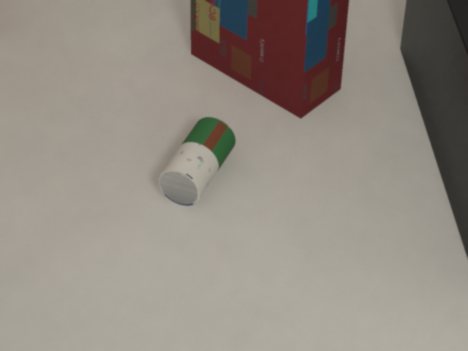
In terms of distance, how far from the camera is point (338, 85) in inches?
32.22

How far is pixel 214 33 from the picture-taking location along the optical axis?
0.818 m

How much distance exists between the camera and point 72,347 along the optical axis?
2.206 feet

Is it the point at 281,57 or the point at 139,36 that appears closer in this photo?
the point at 281,57

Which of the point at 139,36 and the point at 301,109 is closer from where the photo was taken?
the point at 301,109

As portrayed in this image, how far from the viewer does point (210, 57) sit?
2.734 ft

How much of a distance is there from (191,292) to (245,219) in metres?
0.062

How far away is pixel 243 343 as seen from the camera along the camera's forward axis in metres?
0.676

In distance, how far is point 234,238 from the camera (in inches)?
28.74

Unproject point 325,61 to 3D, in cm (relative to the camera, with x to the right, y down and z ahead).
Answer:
(5.5, -6.8, 79.1)

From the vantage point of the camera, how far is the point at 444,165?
759mm

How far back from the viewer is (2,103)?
81.0 cm

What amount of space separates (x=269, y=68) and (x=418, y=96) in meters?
0.094

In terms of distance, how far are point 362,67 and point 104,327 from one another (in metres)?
0.262

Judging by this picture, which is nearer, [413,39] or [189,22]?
[413,39]

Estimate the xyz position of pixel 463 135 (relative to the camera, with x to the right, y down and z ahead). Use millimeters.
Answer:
(124, -22, 714)

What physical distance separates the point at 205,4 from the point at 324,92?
91mm
